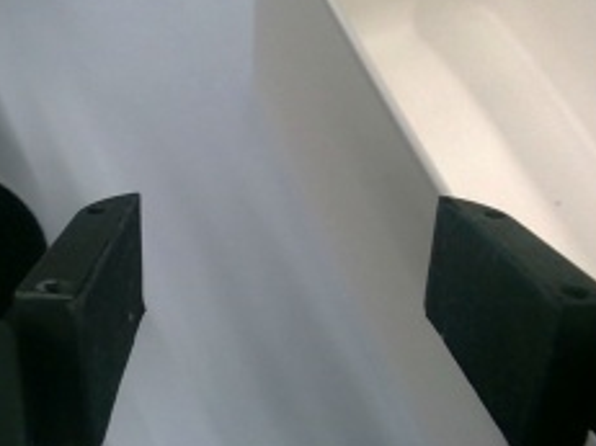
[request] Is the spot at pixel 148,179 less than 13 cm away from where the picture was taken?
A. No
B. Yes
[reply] A. No
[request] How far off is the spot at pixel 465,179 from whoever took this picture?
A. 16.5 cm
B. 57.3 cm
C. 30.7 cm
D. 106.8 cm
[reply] C. 30.7 cm
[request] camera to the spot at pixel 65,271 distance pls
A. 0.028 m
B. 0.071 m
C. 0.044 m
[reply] B. 0.071 m
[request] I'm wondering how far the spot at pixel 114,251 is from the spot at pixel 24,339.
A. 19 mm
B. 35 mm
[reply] A. 19 mm
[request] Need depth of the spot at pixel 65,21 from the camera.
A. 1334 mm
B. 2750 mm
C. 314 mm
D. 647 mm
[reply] C. 314 mm
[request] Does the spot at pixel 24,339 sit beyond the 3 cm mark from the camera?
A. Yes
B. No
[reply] A. Yes
